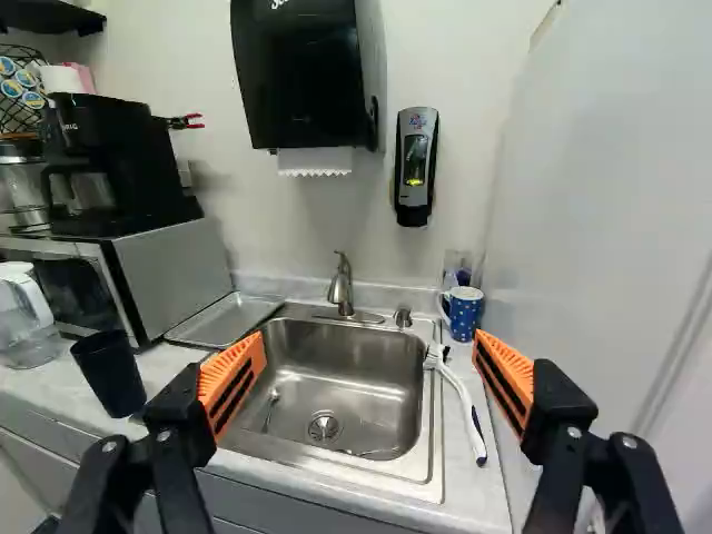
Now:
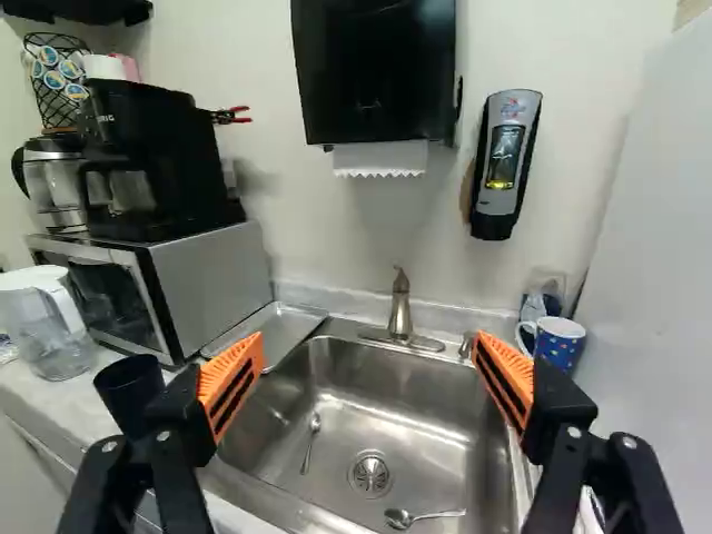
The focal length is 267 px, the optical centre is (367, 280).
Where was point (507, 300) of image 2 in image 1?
[431, 277]
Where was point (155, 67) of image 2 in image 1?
[109, 75]
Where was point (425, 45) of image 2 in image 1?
[339, 74]
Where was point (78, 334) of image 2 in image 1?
[47, 323]
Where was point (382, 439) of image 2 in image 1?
[332, 401]
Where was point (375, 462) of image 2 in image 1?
[327, 419]
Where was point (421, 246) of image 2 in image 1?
[361, 235]
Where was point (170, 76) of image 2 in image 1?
[124, 84]
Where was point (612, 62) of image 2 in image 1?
[490, 85]
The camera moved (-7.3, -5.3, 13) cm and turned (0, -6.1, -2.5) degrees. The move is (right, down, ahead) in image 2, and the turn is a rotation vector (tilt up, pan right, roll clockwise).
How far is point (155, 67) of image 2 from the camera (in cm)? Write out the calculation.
In image 1: (109, 75)
Lens distortion: too large to triangulate
Depth by eye ~ 86.7 cm
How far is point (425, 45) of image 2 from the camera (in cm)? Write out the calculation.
In image 1: (339, 74)
Lens distortion: small
With the camera's turn undone = (339, 74) rotated by (0, 6.1, 2.5) degrees = (376, 74)
Parallax in x = 376 - 425 = -49 px
Pixels from centre = 376 - 367 = 9 px
Depth = (focal length * move right - pixels from centre * move ahead) / parallax = (267 * (-7.3) - 9 * 13) / (-49) = (-1949.1 - 117) / (-49) = -2066.1 / (-49) = 42.2 cm
